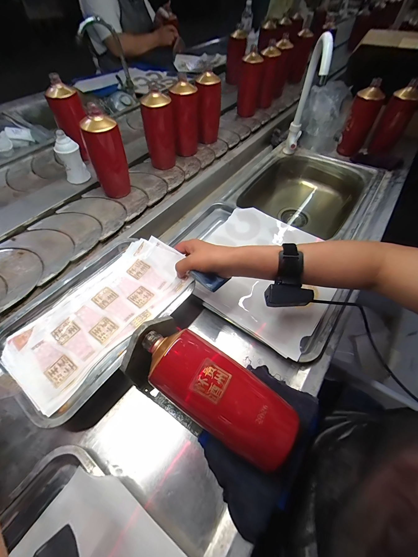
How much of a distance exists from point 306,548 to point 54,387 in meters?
0.39

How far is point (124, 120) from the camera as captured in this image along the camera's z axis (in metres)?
0.91

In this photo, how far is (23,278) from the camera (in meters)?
0.50

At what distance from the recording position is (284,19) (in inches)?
44.97

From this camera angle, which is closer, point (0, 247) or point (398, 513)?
point (398, 513)

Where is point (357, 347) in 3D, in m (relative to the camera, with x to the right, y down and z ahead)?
(0.673, 0.313, 1.110)

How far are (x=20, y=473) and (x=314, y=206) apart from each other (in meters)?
0.93

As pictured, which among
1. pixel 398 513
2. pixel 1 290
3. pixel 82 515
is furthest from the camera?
pixel 1 290

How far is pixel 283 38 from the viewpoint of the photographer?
923mm

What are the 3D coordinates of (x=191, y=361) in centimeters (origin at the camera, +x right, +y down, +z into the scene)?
(-2.2, 10.2, 29.9)

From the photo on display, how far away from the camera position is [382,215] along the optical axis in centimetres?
65.6

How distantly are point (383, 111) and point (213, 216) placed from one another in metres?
0.67

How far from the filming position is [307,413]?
31.5 cm

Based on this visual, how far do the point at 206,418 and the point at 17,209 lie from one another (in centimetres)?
66.1

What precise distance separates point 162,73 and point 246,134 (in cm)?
74.5

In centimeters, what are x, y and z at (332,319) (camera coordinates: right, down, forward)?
(22.5, 7.4, 44.5)

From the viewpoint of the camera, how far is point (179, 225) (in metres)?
0.68

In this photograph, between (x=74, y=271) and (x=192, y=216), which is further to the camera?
(x=192, y=216)

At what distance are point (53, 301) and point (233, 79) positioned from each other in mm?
1213

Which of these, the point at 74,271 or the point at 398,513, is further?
the point at 74,271

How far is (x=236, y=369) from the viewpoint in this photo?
0.30m

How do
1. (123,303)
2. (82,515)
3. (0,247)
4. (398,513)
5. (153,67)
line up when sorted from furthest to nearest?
(153,67) > (0,247) > (123,303) > (82,515) > (398,513)

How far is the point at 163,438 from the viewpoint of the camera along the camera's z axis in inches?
13.81
